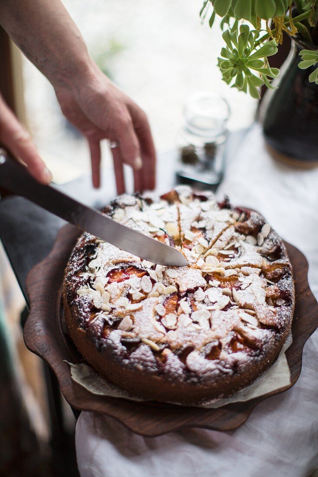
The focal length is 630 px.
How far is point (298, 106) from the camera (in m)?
0.79
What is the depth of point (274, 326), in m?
0.63
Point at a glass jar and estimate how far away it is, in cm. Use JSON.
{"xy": [203, 138], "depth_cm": 86.4}
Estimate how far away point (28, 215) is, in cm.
80.2
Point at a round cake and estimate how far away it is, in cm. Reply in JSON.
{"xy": [181, 302], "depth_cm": 63.8}
